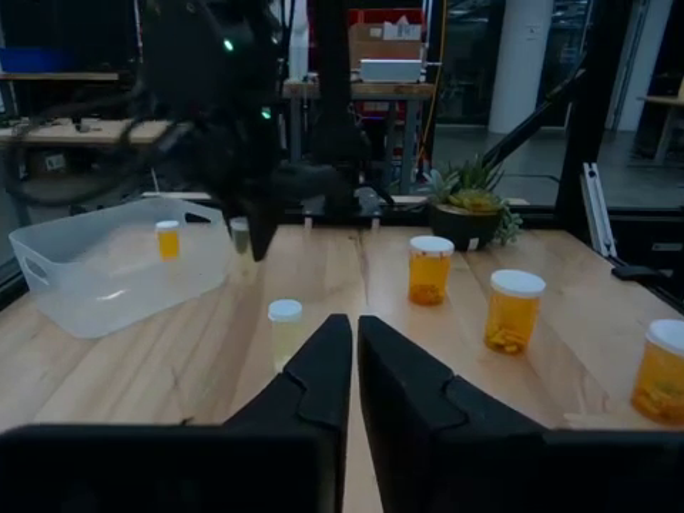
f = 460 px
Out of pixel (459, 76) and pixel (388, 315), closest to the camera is pixel (388, 315).
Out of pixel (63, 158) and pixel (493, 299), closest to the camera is pixel (493, 299).
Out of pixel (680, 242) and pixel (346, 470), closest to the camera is pixel (346, 470).
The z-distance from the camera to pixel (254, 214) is 40.8 cm.
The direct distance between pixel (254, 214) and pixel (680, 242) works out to 71.6 cm.
